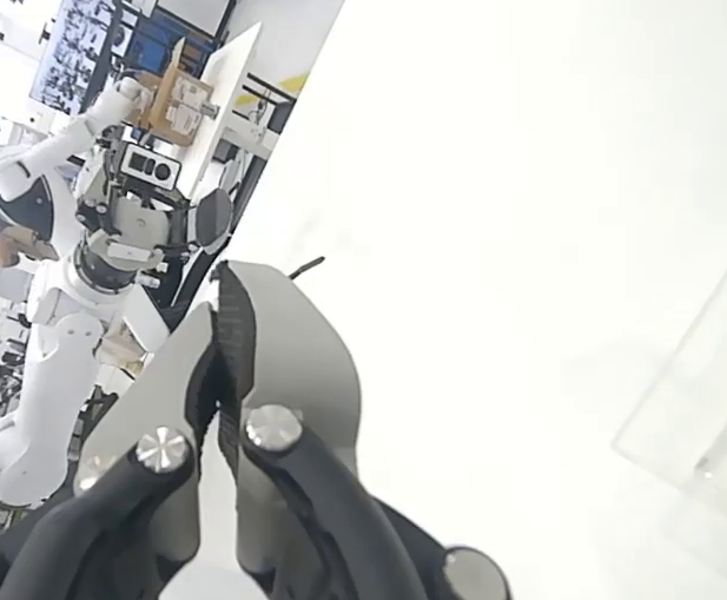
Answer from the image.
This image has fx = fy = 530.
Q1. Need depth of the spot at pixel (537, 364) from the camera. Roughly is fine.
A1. In this image, the depth of the spot at pixel (537, 364) is roughly 12 inches.

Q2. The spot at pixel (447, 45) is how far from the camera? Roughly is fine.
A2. The distance from the camera to the spot at pixel (447, 45) is 20 inches.

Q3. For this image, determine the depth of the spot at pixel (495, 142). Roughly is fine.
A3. By my estimate, the spot at pixel (495, 142) is 16 inches from the camera.

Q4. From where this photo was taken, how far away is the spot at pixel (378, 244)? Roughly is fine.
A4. In camera coordinates, the spot at pixel (378, 244) has a depth of 19 inches.

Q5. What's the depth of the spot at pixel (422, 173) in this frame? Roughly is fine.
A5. The estimated depth of the spot at pixel (422, 173) from the camera is 18 inches.

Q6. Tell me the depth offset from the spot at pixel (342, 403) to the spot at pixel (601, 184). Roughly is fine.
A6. Seen from the camera, the spot at pixel (601, 184) lies further off than the spot at pixel (342, 403) by about 9 inches.

